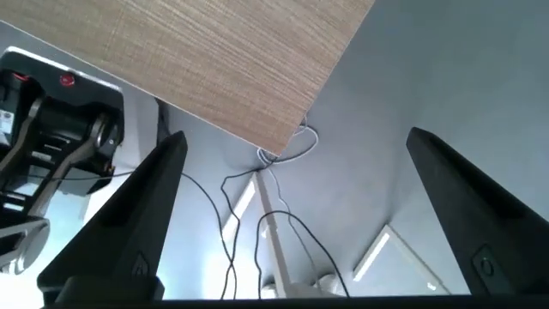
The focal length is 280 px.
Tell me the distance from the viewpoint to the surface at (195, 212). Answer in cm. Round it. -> 118
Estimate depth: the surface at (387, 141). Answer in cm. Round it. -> 117
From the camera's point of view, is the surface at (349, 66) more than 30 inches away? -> yes
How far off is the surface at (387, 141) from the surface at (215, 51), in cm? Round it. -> 106
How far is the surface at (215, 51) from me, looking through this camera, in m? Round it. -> 0.25
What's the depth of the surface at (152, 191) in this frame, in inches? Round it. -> 4
